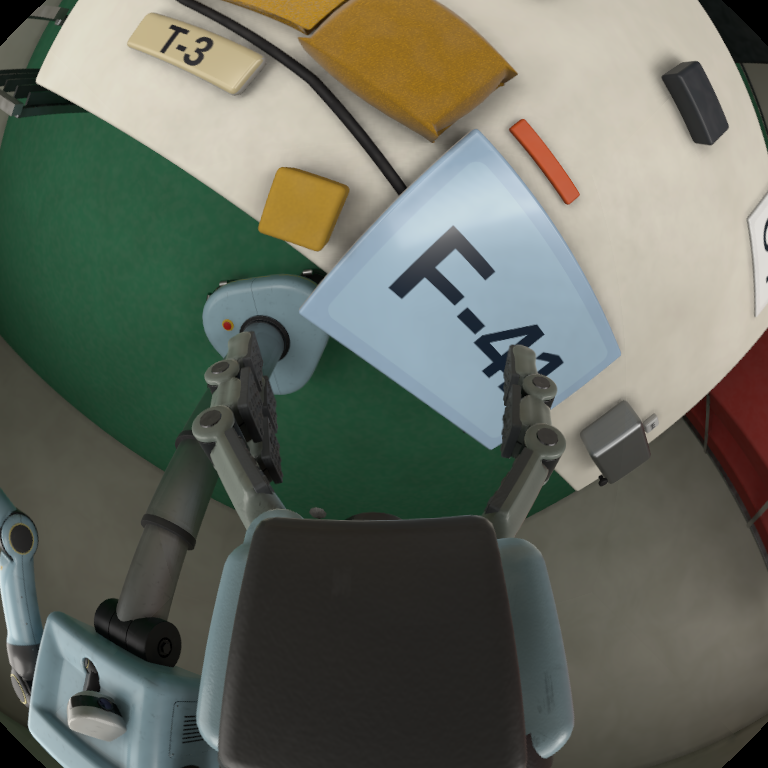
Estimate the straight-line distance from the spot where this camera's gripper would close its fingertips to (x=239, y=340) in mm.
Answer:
68

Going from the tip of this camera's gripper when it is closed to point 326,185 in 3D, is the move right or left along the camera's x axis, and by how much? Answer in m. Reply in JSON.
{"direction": "left", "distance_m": 0.067}

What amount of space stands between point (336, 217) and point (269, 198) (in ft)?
0.29

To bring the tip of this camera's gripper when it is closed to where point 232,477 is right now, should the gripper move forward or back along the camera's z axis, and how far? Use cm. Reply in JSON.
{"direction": "back", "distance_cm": 7.3}

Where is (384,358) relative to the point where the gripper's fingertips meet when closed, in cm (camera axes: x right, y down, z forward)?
(0.0, -3.1, 34.3)

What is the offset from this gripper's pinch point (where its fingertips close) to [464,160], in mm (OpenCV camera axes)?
(98, -265, 155)

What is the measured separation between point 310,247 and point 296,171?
0.323 feet

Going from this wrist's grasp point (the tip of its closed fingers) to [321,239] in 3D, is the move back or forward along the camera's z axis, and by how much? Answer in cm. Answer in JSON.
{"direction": "forward", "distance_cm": 19.5}

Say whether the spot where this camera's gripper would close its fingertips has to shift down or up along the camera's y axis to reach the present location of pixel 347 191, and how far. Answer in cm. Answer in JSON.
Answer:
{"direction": "up", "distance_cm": 22.7}

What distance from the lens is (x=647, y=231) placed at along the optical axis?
347mm

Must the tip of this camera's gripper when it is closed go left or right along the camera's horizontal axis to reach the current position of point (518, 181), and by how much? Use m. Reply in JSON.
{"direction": "right", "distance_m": 0.174}

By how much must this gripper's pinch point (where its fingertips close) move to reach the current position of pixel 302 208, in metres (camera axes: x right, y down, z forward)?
(-0.097, -0.198, 0.169)

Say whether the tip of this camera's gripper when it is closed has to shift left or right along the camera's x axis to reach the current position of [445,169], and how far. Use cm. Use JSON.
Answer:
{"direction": "right", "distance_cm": 7.5}

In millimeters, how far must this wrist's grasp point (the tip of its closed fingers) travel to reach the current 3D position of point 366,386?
1357

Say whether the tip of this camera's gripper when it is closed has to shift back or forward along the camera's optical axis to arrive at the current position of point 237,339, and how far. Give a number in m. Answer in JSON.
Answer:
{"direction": "back", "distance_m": 0.020}

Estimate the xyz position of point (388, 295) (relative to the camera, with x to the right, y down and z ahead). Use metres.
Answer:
(0.006, -0.124, 0.421)

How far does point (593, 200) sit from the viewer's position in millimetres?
334

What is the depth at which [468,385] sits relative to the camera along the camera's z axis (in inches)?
20.80

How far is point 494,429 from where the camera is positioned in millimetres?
605

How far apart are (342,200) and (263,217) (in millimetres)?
99
